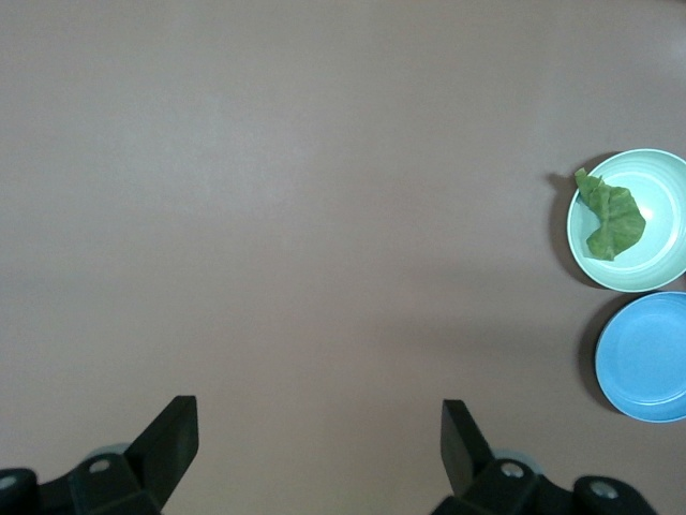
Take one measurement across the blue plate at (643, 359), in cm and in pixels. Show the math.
True span ≈ 18.4 cm
Edge pixels: (639, 297), (639, 420)
Span in the image = 420 - 297 = 123 px
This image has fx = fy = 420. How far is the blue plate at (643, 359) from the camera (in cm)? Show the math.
Distance from the camera = focal length · true span / span in the image = 420 · 18.4 / 123 = 62.8 cm
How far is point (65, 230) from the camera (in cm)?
60.1
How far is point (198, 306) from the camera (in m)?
0.61
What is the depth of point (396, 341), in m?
0.62
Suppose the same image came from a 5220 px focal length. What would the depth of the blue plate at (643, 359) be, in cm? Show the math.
Distance from the camera = focal length · true span / span in the image = 5220 · 18.4 / 123 = 780.9 cm
